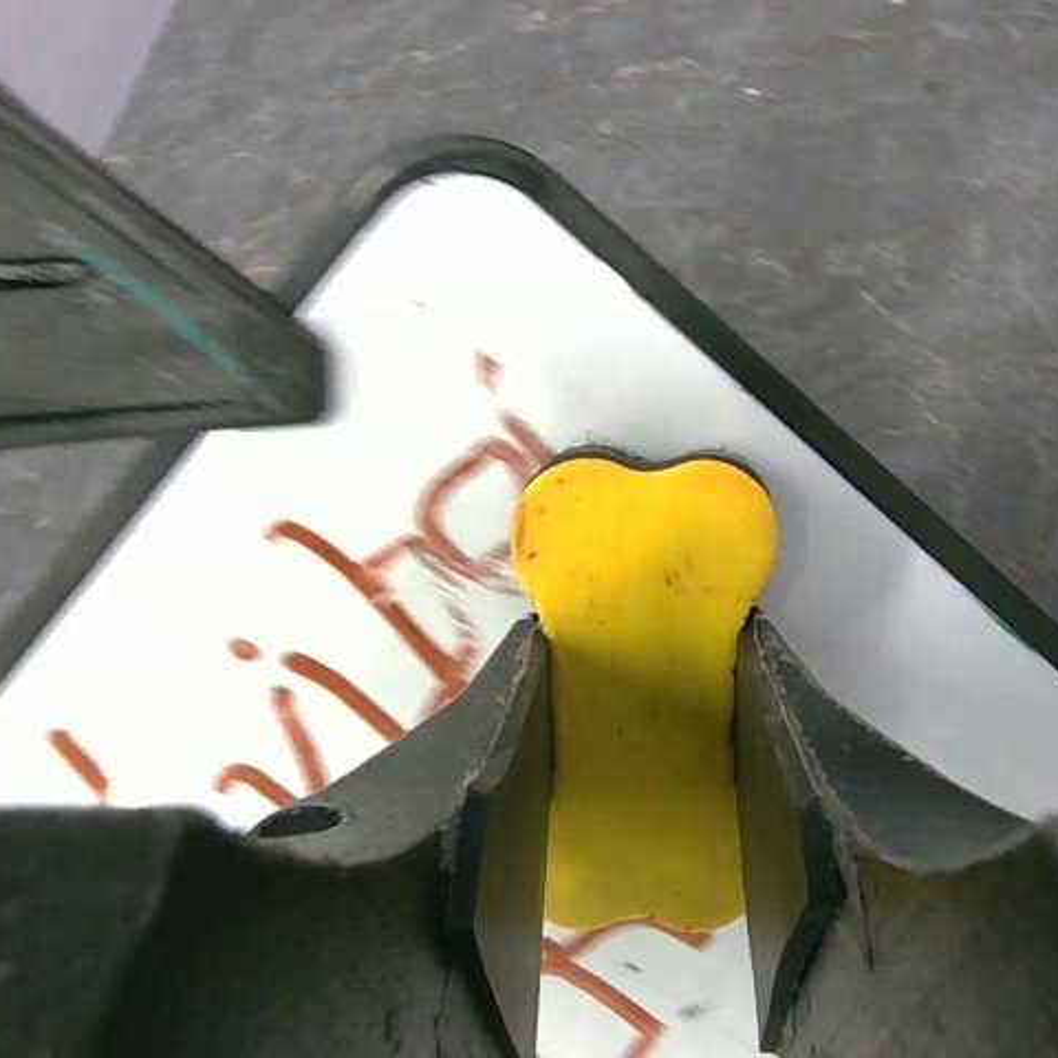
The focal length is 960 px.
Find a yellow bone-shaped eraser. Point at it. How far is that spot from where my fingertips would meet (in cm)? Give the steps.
Where the fingertips would meet: pixel (648, 640), depth ≈ 15.0 cm
Yellow bone-shaped eraser: pixel (640, 541), depth ≈ 13.3 cm
Forward = object depth - fingertip depth = 13.3 - 15.0 = -1.7 cm
Right of the fingertips ≈ -0.1 cm
Down from the fingertips ≈ -1.6 cm
Total distance = √(forward² + right² + down²) = √((-1.7)² + (-0.1)² + (-1.6)²) = 2.3 cm
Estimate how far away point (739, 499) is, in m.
0.133
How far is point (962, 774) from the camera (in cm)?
15.9
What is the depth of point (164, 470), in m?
0.143
